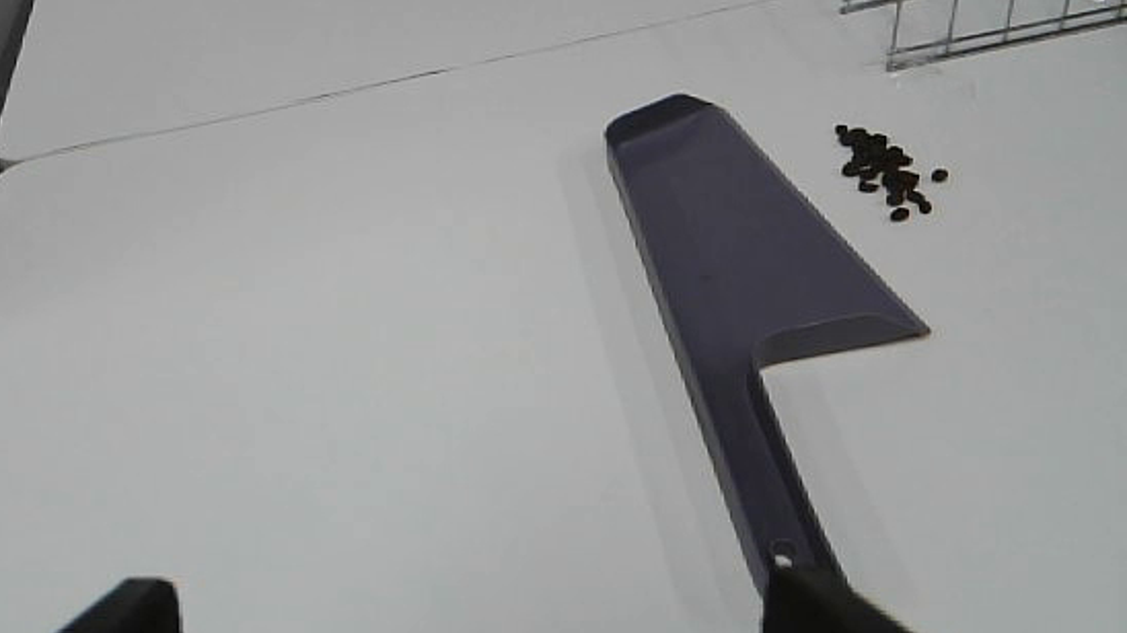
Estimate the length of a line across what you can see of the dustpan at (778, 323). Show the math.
Physical span ≈ 11.3 cm
Endpoints: (676, 359), (886, 286)
Apparent span = √((886 − 676)² + (359 − 286)²) = 222 px
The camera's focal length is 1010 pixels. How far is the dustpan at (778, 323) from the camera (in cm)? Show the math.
Distance = focal length × physical span / apparent span = 1010 × 11.3 / 222 = 51.4 cm
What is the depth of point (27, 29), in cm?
82.7
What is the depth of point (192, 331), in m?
0.557
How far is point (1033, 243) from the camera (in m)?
0.515
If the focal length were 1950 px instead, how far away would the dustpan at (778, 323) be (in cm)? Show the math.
Distance = focal length × physical span / apparent span = 1950 × 11.3 / 222 = 99.3 cm
